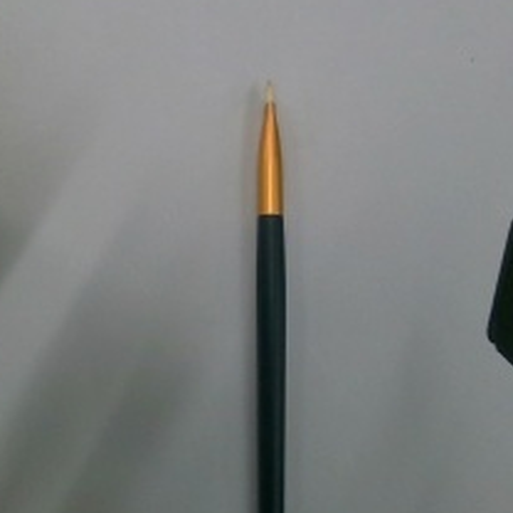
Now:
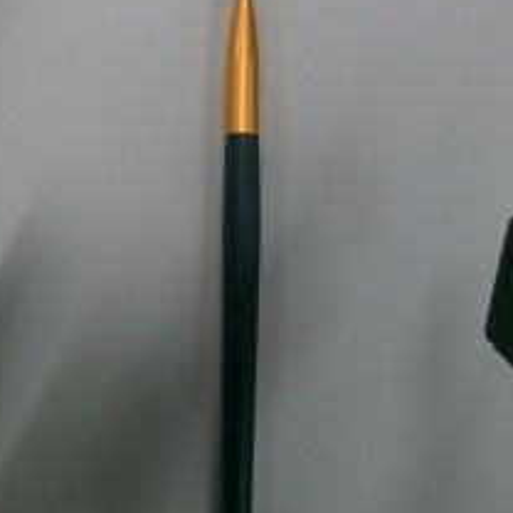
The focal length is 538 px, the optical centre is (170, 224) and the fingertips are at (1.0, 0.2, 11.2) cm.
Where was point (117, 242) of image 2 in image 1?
[169, 296]
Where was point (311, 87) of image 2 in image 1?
[323, 181]
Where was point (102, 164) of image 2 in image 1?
[160, 237]
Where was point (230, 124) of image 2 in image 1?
[261, 208]
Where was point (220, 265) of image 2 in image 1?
[254, 314]
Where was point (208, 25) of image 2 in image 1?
[243, 136]
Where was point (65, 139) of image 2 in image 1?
[133, 218]
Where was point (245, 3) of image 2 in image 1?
[271, 121]
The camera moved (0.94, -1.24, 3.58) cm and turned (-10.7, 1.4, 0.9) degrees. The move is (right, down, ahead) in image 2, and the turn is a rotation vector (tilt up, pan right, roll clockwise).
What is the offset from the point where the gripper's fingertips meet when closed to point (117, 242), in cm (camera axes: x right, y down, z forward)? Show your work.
Same point in image 1: (169, 296)
Lens distortion: small
With the camera's turn undone = (169, 296) rotated by (10.7, -1.4, -0.9) degrees = (156, 195)
Disparity in y = 195 − 242 = -47 px
Pixels from centre = 195 − 224 = -29 px
Depth = (focal length × move down − pixels from centre × move ahead) ÷ disparity = (538 × (-1.24) − (-29) × 3.58) ÷ (-47) = (-667.12 − (-103.82)) ÷ (-47) = -563.3 ÷ (-47) = 12.0 cm
Right of the camera = (x − centre x) × depth ÷ focal length = (117 − 170) × 12.0 ÷ 538 = -1.2 cm
Down from the camera = (y − centre y) × depth ÷ focal length = (242 − 224) × 12.0 ÷ 538 = 0.4 cm
From the fingertips = (right, down, depth) − fingertips = (-1.2, 0.4, 12.0) − (1.0, 0.2, 11.2) = (-2.2, 0.2, 0.8) cm
Is that point where the fingertips would close? maybe
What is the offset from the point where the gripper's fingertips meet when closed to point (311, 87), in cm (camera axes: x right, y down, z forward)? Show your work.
Same point in image 1: (323, 181)
Lens distortion: small, but the shift is too small to rely on once the turn is undone
Depth by eye ≈ 12.5 cm
Right of the camera = (x − centre x) × depth ÷ focal length = (311 − 170) × 12.5 ÷ 538 = 3.3 cm
Down from the camera = (y − centre y) × depth ÷ focal length = (87 − 224) × 12.5 ÷ 538 = -3.2 cm
From the fingertips = (right, down, depth) − fingertips = (3.3, -3.2, 12.5) − (1.0, 0.2, 11.2) = (2.3, -3.4, 1.3) cm
Is that point where the fingertips would close? no
